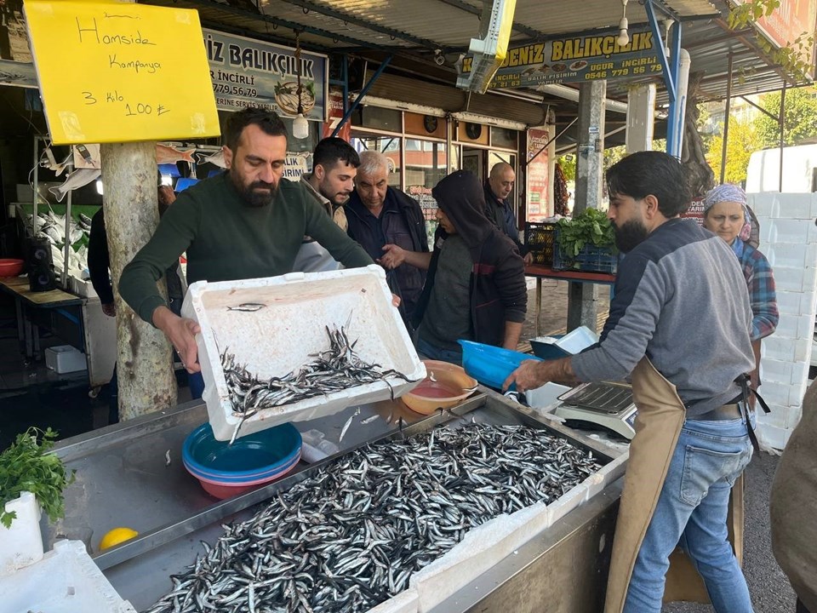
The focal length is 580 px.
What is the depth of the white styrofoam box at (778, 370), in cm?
513.3
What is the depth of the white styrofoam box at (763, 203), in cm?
505.1
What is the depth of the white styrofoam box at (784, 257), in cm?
495.5
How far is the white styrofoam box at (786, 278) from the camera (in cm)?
497.7
